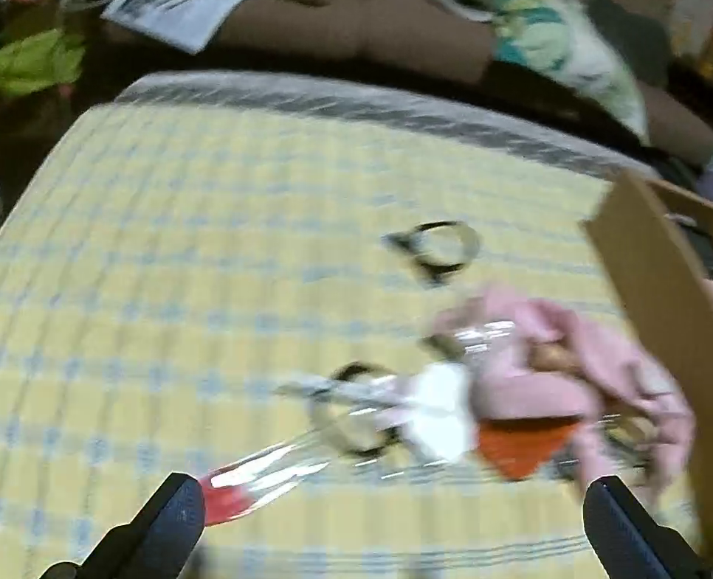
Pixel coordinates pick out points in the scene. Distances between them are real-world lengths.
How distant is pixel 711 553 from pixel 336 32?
1.053m

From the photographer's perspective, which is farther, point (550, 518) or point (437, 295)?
point (437, 295)

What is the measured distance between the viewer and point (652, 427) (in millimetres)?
252

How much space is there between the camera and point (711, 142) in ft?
3.663

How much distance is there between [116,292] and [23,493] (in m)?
0.138

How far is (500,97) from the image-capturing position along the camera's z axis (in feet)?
3.252

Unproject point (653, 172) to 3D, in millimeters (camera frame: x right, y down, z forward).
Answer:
(498, -219, 646)

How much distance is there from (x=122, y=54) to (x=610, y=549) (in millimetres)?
1168

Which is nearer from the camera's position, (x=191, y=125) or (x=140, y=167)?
(x=140, y=167)

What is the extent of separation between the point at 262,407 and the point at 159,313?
0.299 ft

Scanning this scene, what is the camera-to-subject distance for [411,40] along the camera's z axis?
36.24 inches

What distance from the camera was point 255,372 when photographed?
250 millimetres

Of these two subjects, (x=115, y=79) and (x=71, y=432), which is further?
(x=115, y=79)

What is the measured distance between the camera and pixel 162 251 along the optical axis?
29.9 centimetres

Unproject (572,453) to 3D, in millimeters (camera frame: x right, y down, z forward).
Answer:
(128, 95, 236)

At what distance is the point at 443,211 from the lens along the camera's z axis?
0.393 meters

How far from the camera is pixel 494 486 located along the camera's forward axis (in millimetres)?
227
